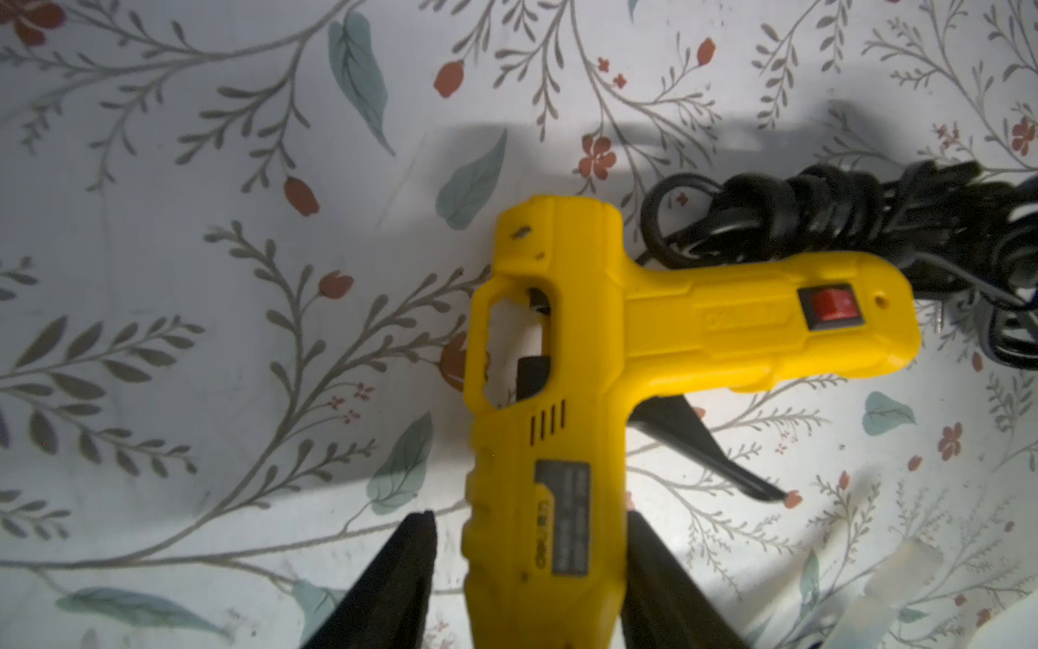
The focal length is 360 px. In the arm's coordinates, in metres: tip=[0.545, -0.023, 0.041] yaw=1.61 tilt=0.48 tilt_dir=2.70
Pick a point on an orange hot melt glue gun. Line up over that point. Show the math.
Orange hot melt glue gun: pixel (646, 334)
Spot straight below the gripper: (519, 529)
Offset right in the picture ≈ 0.030 m
Offset up in the picture ≈ 0.048 m
Picture right, in the arm's axes = (cos(yaw), sin(yaw)) = (cos(1.61), sin(1.61)) = (-0.039, 0.999)
Picture up, in the arm's axes = (-sin(yaw), cos(yaw)) = (-0.999, -0.039)
Move = offset right × picture right + offset up × picture up = 0.030 × (-0.039, 0.999) + 0.048 × (-0.999, -0.039) = (-0.049, 0.028) m
Target = tip + move = (0.545, -0.023) + (-0.049, 0.028) = (0.496, 0.005) m
Distance to move = √((-0.049)² + 0.028²) = 0.056 m
Lined up before the move (within 0.02 m)? 0.056 ≥ 0.02, so no
